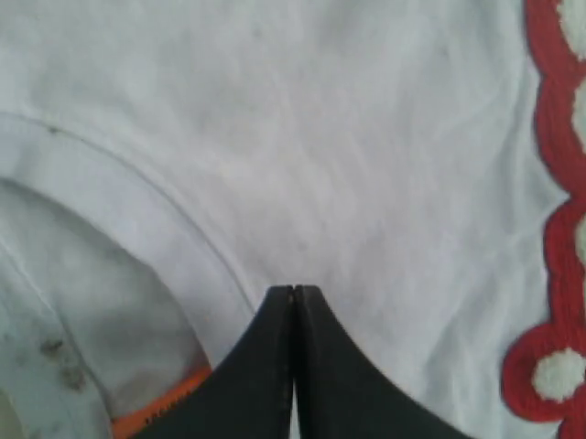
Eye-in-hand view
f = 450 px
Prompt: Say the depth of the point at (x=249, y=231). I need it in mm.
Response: It's 151 millimetres away.

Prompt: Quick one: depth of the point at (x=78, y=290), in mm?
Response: It's 140 millimetres away.

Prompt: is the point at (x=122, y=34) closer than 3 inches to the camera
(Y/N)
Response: N

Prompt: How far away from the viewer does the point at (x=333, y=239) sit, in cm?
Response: That's 15.7 centimetres.

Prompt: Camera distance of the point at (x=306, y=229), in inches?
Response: Close to 6.1 inches.

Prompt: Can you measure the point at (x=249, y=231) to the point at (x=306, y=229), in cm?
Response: They're about 2.0 centimetres apart.

